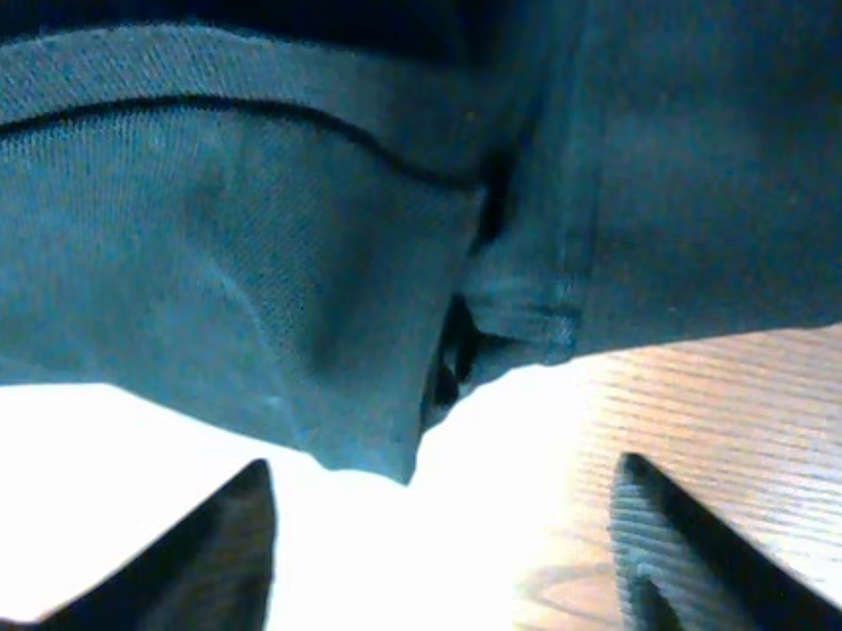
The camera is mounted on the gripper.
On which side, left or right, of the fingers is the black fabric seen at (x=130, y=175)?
I'd say left.

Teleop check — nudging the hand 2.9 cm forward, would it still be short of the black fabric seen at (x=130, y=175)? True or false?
true

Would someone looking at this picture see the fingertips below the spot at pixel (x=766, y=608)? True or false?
False.

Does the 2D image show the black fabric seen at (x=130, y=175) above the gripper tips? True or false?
True.

